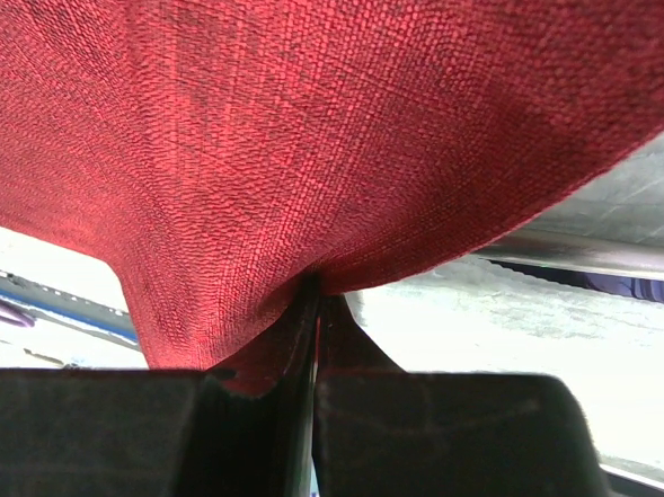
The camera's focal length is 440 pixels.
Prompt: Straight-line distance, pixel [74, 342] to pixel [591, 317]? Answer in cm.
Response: 56.8 cm.

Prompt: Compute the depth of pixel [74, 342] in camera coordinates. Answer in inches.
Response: 21.1 in.

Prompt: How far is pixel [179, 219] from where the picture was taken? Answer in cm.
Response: 11.9 cm.

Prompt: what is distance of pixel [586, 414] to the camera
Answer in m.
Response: 0.201 m.

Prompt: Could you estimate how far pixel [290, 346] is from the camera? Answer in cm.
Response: 9.1 cm.

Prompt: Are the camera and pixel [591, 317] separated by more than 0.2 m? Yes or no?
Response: No.

